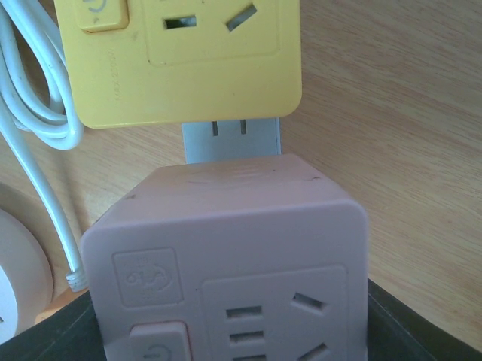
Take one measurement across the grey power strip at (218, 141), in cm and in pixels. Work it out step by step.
Physical span ≈ 4.4 cm
Opposite edges: (184, 144), (280, 136)
Span in pixels = √((280 - 184)² + (144 - 136)²) = 96 px
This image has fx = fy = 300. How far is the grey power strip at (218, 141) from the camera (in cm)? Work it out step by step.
Depth = focal length × physical span / span in pixels = 300 × 4.4 / 96 = 13.8 cm
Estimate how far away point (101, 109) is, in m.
0.076
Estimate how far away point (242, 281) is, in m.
0.061
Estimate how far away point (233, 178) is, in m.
0.085
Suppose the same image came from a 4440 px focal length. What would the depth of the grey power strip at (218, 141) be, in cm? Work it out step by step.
Depth = focal length × physical span / span in pixels = 4440 × 4.4 / 96 = 203.5 cm
